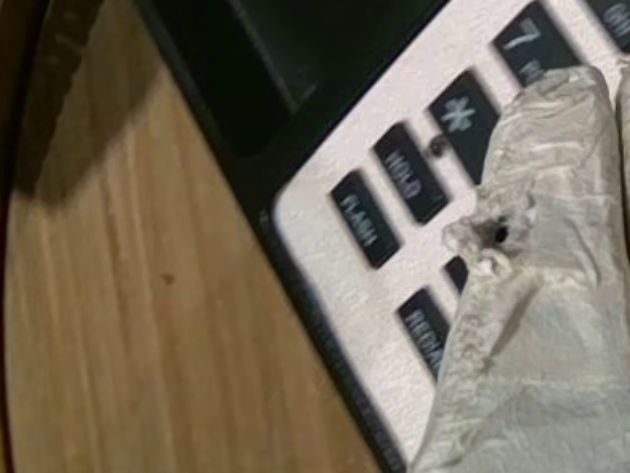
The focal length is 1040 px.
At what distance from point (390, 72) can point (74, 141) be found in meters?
0.130

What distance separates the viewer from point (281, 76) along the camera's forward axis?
0.190 m

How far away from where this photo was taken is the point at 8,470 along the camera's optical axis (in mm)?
297

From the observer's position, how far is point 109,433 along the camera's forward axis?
26.8 cm

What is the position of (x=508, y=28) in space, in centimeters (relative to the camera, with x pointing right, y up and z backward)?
(2.6, 2.9, -14.0)

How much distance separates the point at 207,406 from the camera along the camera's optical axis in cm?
24.3

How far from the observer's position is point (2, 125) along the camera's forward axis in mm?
290

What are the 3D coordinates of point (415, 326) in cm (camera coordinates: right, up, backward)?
(1.5, -1.4, -15.9)

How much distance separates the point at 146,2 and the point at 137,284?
0.078 meters

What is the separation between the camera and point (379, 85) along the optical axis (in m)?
0.161

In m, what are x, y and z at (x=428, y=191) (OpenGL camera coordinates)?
(0.017, 0.007, -0.154)

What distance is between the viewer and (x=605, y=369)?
0.082 meters

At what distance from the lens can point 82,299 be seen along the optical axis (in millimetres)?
272

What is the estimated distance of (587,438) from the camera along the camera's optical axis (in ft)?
0.254

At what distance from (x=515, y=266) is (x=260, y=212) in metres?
0.093
